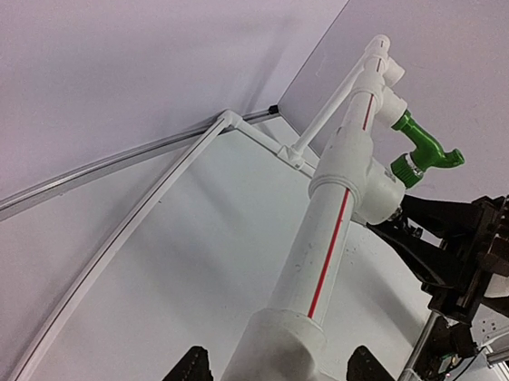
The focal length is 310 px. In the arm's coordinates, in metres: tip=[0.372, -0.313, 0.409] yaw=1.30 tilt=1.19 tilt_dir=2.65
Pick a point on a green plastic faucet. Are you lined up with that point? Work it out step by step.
Green plastic faucet: pixel (410, 167)
Going straight down, the gripper lands at: (272, 362)
Error right in the picture ≈ 0.189 m
Error up in the picture ≈ 0.223 m
Picture right, in the arm's axes = (cos(yaw), sin(yaw)) = (cos(1.30), sin(1.30)) = (0.267, 0.964)
Picture up, in the arm's axes = (-sin(yaw), cos(yaw)) = (-0.964, 0.267)
Move = error right × picture right + error up × picture up = 0.189 × (0.267, 0.964) + 0.223 × (-0.964, 0.267) = (-0.165, 0.242) m
Target = tip + move = (0.372, -0.313) + (-0.165, 0.242) = (0.207, -0.071) m
Length of the move = √((-0.165)² + 0.242²) = 0.293 m
Lined up (within 0.02 m)? 0.293 ≥ 0.02, so no
